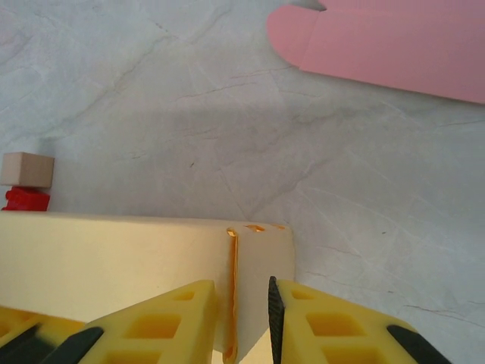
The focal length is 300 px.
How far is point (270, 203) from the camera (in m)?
0.194
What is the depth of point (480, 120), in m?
0.152
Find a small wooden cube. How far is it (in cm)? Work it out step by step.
Pixel: (26, 170)
Edge pixels: (25, 186), (28, 153)
Apparent size = sqrt((28 - 25)**2 + (186 - 153)**2) = 33 px
Physical size ~ 3.0 cm
Depth = focal length * physical size / apparent size = 300 * 3.0 / 33 = 27.3 cm
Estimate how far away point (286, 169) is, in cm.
19.2
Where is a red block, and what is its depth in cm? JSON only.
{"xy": [23, 199], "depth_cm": 27.2}
